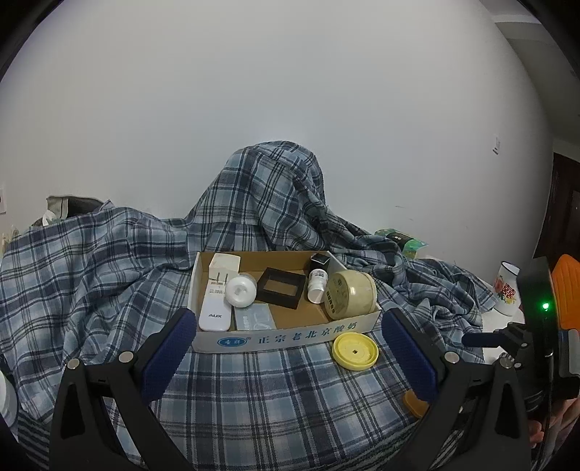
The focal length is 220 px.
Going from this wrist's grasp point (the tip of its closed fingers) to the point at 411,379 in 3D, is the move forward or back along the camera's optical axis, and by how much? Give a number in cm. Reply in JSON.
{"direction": "back", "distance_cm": 6.3}

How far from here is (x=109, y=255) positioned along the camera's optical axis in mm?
274

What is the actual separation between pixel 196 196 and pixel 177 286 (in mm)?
241

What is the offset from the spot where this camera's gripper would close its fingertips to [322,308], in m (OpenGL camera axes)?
(0.050, -0.061, -0.193)

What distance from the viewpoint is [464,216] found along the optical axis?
0.76m

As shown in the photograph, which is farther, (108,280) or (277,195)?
(277,195)

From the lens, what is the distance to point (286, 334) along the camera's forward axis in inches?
9.06

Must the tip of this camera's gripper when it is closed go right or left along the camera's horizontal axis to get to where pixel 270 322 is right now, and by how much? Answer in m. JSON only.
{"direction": "left", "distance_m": 0.023}

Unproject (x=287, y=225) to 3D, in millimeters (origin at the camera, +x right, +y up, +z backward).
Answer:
(-4, 33, -384)

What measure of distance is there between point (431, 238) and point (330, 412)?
788 millimetres

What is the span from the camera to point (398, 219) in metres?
0.65

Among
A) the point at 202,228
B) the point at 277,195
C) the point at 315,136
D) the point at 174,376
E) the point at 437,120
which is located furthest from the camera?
the point at 437,120

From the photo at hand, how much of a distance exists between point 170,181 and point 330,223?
354 millimetres

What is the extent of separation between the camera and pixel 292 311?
0.31 metres

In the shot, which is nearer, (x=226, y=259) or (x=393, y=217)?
(x=226, y=259)

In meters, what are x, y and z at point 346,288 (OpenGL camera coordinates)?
(0.071, -0.053, -0.266)

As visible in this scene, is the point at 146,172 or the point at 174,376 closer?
the point at 174,376

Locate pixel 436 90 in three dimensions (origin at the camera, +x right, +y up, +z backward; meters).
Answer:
(0.490, 0.516, -0.487)

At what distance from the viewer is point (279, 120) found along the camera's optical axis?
44.7 centimetres

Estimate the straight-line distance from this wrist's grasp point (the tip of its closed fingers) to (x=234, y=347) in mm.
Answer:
133

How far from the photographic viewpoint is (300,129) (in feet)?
1.53

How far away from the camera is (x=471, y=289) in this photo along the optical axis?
34.3cm

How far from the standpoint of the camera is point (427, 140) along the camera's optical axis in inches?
22.09

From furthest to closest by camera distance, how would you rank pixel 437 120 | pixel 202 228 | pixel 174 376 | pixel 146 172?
pixel 437 120, pixel 146 172, pixel 202 228, pixel 174 376

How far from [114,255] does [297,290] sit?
308 mm

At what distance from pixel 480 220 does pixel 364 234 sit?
2.968 feet

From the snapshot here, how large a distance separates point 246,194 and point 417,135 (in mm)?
562
